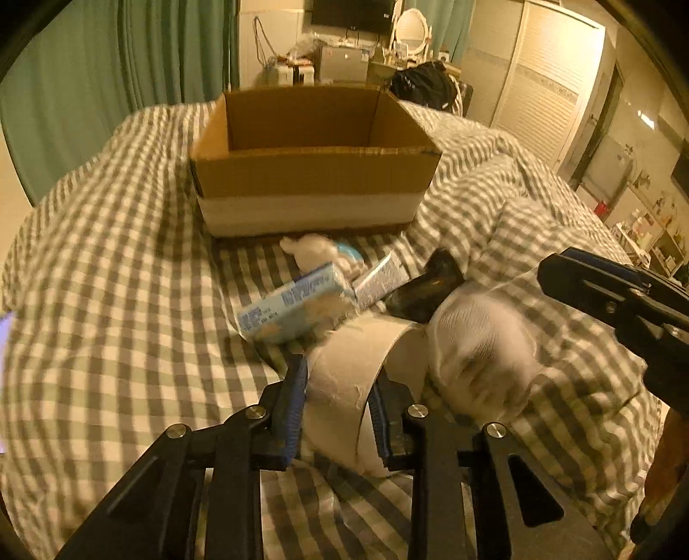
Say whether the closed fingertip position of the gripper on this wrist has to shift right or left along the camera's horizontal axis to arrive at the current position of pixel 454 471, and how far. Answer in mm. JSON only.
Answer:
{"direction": "right", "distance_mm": 32}

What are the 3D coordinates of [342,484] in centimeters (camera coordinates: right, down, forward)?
(0.5, 12.0, 13.6)

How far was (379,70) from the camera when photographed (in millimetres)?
1581

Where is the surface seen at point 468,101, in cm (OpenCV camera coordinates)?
(135.8, -194.3, 188.1)

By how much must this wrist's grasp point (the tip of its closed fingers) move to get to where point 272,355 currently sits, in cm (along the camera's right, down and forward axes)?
(-4.4, 0.9, 5.5)

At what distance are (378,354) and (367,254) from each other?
0.168m

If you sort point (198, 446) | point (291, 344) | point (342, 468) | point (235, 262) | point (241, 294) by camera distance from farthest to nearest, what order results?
point (235, 262) > point (241, 294) > point (291, 344) > point (342, 468) > point (198, 446)

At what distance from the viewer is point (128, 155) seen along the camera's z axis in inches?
8.41

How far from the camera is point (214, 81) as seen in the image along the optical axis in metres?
1.467

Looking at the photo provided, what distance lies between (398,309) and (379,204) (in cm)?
10.2

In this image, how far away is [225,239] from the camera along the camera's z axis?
0.249 metres

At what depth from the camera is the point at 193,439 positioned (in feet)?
0.219

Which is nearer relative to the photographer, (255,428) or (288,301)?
(255,428)

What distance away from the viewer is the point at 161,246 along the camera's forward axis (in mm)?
202

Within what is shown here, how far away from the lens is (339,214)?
24.1cm

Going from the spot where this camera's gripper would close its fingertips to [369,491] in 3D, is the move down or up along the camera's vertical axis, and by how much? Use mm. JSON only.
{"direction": "down", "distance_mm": 85}

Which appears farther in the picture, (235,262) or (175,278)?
(235,262)

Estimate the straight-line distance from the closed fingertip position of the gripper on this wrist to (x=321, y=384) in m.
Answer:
0.021

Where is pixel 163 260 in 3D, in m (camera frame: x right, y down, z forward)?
(-0.149, -0.030, 0.196)

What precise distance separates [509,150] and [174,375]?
0.589 m

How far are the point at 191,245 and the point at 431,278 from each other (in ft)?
0.700

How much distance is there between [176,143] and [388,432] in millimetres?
421

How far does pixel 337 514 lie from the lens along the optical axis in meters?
0.106

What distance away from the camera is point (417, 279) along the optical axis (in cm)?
21.1

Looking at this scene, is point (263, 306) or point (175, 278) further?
point (175, 278)

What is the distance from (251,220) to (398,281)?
14.8cm

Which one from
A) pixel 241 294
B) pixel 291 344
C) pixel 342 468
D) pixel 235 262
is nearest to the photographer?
pixel 342 468
